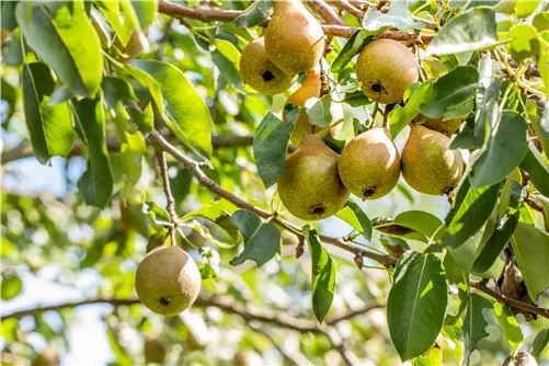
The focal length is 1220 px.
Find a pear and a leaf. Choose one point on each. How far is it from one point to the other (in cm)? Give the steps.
Pear: at (312, 181), depth ≈ 106.0 cm
Leaf: at (96, 155), depth ≈ 97.0 cm
Offset across the image ≈ 17.6 cm
Depth offset = 106.0 − 97.0 = 9.0 cm
Total distance = √(offset across the image² + depth offset²) = √(17.6² + 9.0²) = 19.8 cm
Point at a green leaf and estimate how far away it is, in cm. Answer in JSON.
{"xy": [416, 304], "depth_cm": 107.4}
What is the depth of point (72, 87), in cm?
89.7
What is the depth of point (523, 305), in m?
1.195
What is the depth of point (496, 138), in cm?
91.4
